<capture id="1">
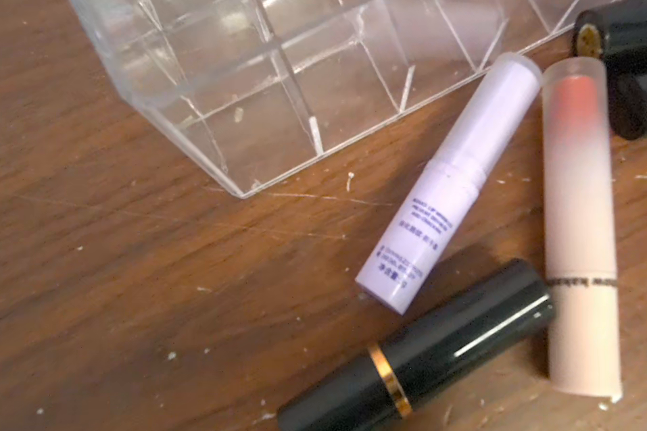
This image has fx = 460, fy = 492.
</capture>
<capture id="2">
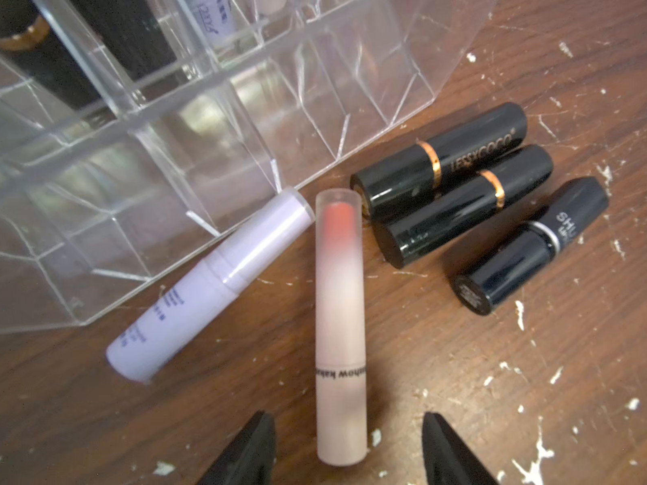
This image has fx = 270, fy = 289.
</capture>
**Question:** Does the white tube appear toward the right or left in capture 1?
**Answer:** right

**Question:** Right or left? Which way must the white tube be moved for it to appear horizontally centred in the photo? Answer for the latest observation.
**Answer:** right

